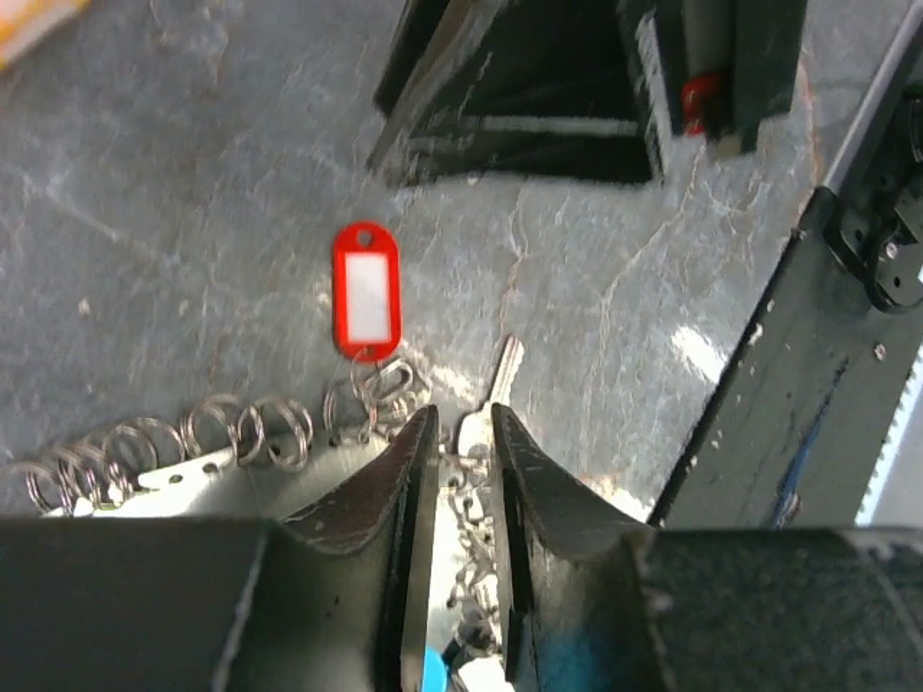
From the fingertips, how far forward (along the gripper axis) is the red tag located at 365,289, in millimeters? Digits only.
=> 59
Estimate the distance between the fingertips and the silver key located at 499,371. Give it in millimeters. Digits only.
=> 70
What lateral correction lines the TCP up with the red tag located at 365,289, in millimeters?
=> left: 34
